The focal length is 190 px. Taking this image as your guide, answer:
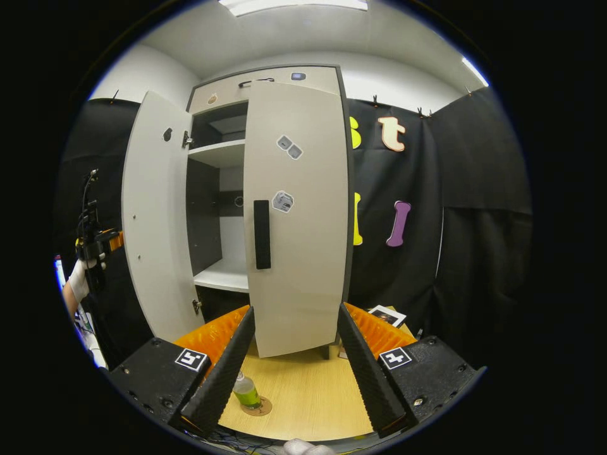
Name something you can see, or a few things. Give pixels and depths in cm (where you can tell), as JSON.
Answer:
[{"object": "worktop", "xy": [303, 395]}, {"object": "cabinet", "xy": [215, 189], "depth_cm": 72.8}, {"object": "coaster", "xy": [263, 409]}]

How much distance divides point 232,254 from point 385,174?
0.895 metres

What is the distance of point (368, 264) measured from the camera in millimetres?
992

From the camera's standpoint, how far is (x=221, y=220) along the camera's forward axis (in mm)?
799

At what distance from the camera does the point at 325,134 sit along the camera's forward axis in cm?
41.4

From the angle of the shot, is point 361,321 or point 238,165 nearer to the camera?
point 361,321

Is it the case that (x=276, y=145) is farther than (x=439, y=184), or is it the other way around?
(x=439, y=184)

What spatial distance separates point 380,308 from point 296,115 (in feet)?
2.737

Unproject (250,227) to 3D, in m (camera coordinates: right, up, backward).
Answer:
(-0.110, 0.000, -0.388)

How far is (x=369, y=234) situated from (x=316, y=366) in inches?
29.79

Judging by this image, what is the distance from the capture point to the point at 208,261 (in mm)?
667

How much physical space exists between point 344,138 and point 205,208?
552 mm

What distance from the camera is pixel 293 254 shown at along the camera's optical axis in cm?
42.8

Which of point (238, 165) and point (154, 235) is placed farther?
point (238, 165)

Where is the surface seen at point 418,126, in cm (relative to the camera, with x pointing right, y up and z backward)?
(76.1, 77.1, -85.0)

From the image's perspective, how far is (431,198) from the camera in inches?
35.83

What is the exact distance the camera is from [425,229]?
0.939 m

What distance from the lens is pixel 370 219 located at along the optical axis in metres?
0.957
